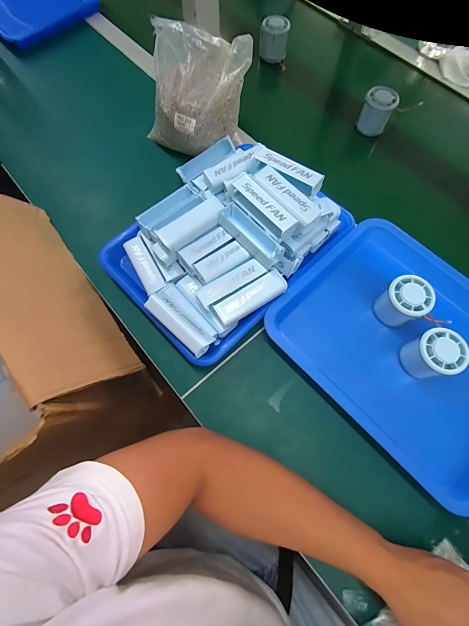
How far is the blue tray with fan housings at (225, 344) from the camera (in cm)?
42.9
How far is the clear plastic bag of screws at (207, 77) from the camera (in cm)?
48.5
